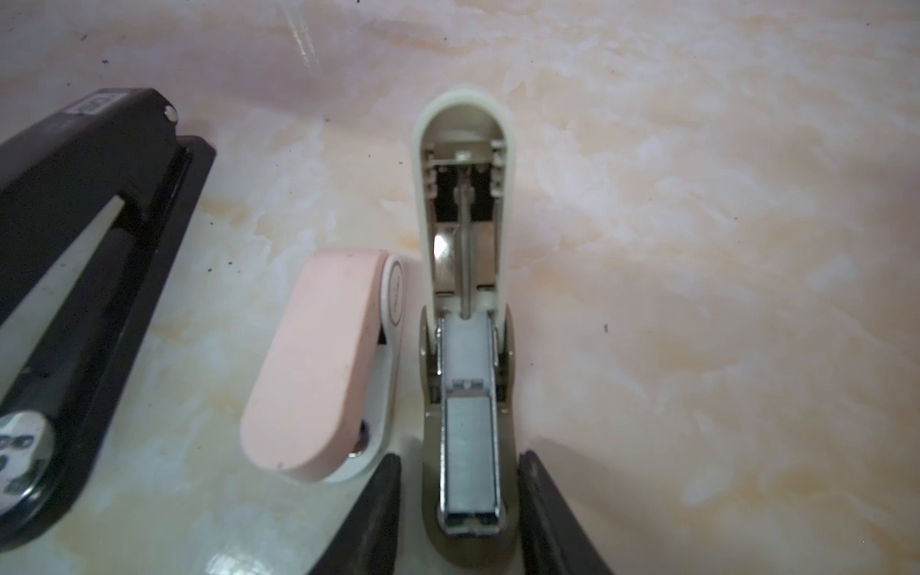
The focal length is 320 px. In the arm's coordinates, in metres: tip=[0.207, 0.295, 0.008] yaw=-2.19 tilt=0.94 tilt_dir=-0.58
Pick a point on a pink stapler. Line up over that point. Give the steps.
Pink stapler: at (319, 363)
Where the gripper would land: (453, 472)
Error right in the image ≈ -0.031 m
Error up in the image ≈ 0.023 m
Image right, in the arm's axes = (cos(yaw), sin(yaw)) = (cos(-2.19), sin(-2.19)) = (-0.580, -0.814)
Image up, in the arm's axes = (-sin(yaw), cos(yaw)) = (0.814, -0.580)
Move = error right × image right + error up × image up = -0.031 × (-0.580, -0.814) + 0.023 × (0.814, -0.580) = (0.037, 0.012) m
New position = tip + move = (0.207, 0.295) + (0.037, 0.012) = (0.244, 0.307) m
Length of the move = √(0.037² + 0.012²) = 0.039 m
Already lined up (within 0.02 m)? 0.039 ≥ 0.02, so no
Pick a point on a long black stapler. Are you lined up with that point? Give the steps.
Long black stapler: at (84, 278)
Where the gripper would land: (453, 472)
Error right in the image ≈ -0.126 m
Error up in the image ≈ 0.056 m
Image right, in the arm's axes = (cos(yaw), sin(yaw)) = (cos(-2.19), sin(-2.19)) = (-0.580, -0.814)
Image up, in the arm's axes = (-sin(yaw), cos(yaw)) = (0.814, -0.580)
Move = error right × image right + error up × image up = -0.126 × (-0.580, -0.814) + 0.056 × (0.814, -0.580) = (0.119, 0.070) m
New position = tip + move = (0.207, 0.295) + (0.119, 0.070) = (0.326, 0.365) m
Length of the move = √(0.119² + 0.070²) = 0.138 m
Lined up (within 0.02 m)? 0.138 ≥ 0.02, so no
